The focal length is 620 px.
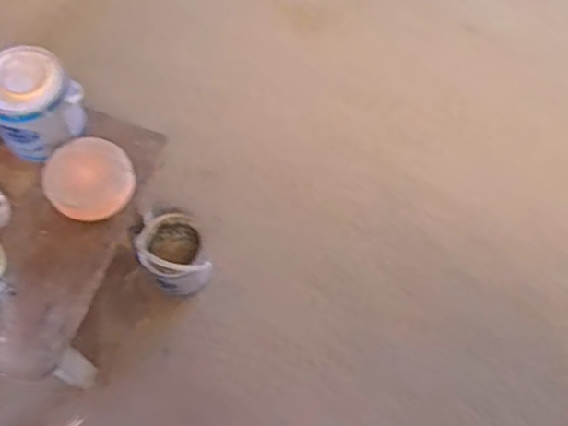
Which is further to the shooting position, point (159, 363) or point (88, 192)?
point (159, 363)

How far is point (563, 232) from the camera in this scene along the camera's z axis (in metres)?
1.669

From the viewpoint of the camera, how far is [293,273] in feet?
5.251

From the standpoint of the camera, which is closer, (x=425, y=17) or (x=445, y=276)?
(x=445, y=276)

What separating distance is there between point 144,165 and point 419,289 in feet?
2.527

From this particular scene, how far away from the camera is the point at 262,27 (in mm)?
1989

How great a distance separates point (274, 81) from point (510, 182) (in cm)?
74.8

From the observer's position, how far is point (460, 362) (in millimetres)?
1518

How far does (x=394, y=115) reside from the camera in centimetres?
182.0

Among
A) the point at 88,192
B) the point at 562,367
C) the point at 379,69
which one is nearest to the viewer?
the point at 88,192

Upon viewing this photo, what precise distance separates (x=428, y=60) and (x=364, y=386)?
1010 mm

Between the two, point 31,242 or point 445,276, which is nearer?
point 31,242

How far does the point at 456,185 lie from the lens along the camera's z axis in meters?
1.731

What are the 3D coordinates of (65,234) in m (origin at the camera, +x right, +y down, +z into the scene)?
(-0.404, 0.040, 1.166)

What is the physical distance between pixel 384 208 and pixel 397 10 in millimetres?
721

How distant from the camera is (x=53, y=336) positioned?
111.2 centimetres

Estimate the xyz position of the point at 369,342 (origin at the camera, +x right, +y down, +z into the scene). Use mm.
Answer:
(214, 325, 1549)

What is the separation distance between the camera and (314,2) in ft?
6.663

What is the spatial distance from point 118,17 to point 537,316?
149.6 cm

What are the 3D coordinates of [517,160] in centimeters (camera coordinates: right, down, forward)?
(67.3, -15.0, 176.4)

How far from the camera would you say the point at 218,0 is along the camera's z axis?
2016mm

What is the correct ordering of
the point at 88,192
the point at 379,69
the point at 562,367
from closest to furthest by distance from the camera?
the point at 88,192
the point at 562,367
the point at 379,69

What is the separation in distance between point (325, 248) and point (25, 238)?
2.463 feet
